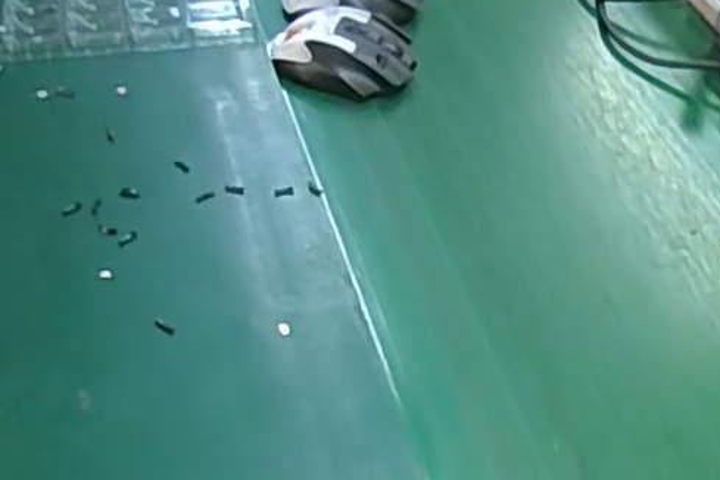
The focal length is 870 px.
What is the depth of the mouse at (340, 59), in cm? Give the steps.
Edge pixels: (272, 37), (412, 78)
True span ≈ 11.6 cm
Span in pixels = √((412 − 272)² + (78 − 37)²) = 146 px
Distance = focal length × true span / span in pixels = 870 × 11.6 / 146 = 69.1 cm
